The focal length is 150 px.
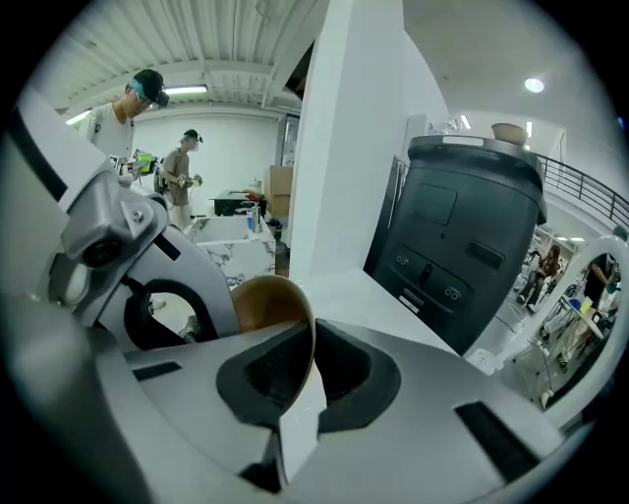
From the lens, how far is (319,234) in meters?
0.425

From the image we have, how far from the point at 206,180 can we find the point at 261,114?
1.782m

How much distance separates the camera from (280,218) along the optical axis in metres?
1.482

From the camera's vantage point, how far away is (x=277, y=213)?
1.443 m

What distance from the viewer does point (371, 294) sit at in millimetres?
436

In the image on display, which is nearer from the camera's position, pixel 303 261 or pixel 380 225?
pixel 303 261

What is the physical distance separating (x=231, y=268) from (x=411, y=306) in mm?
793

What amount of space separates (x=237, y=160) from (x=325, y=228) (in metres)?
3.233

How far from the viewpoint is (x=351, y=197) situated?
0.413 metres

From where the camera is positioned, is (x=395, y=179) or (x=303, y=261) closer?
(x=303, y=261)

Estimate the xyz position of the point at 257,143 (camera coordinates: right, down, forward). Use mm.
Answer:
(-1184, -2174, 2594)

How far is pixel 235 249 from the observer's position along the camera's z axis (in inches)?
23.48

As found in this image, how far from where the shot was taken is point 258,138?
8.417ft

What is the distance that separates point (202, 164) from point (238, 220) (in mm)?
2781

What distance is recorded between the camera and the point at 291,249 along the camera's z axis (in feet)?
2.076

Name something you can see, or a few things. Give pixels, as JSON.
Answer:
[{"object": "brown bowl", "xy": [267, 301]}]

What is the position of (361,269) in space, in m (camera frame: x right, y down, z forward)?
(0.177, 0.081, 0.551)

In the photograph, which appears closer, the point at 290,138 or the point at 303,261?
the point at 303,261
